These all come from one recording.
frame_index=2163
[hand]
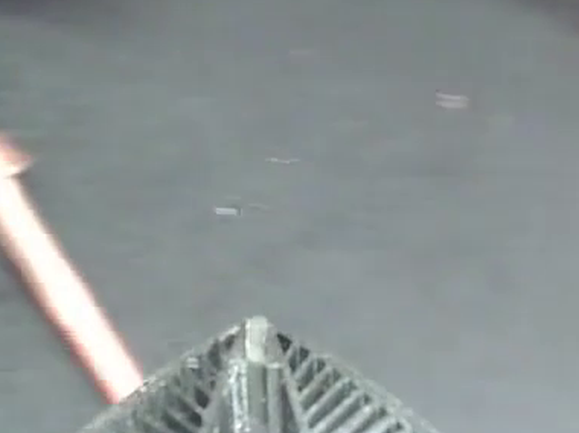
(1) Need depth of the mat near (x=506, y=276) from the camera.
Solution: approx. 24.4 cm
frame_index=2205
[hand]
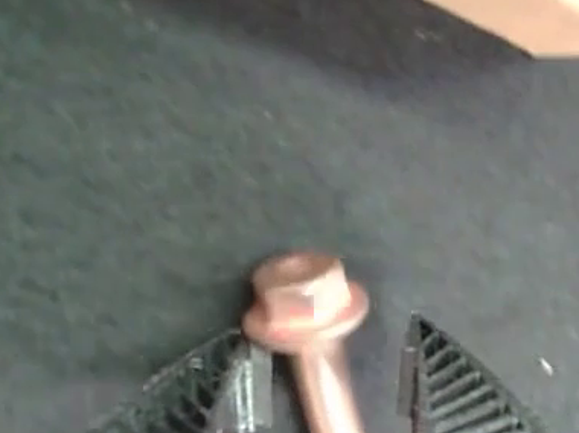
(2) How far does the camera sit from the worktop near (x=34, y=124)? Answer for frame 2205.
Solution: approx. 12.2 cm
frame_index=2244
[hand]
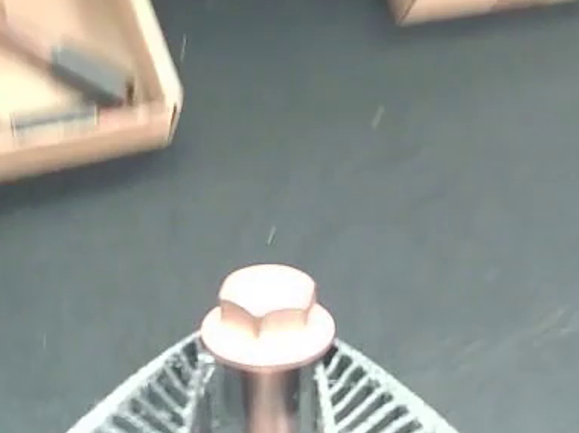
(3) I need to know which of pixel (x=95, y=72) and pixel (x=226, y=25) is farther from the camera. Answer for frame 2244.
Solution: pixel (x=226, y=25)
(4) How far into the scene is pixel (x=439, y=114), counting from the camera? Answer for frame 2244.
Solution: approx. 38.0 cm
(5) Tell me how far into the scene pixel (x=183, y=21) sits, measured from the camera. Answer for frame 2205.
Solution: approx. 12.5 cm
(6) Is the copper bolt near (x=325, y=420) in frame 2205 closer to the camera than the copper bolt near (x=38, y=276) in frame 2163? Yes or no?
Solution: yes
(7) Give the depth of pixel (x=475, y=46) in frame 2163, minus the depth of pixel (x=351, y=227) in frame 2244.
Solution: -10.9 cm
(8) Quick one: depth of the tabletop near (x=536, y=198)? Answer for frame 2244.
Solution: approx. 38.0 cm
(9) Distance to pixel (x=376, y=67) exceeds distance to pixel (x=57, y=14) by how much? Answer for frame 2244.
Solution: approx. 5.8 cm
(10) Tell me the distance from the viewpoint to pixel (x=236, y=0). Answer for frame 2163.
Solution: approx. 20.5 cm
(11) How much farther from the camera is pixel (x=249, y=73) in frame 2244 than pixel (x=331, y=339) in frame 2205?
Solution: 23.1 cm
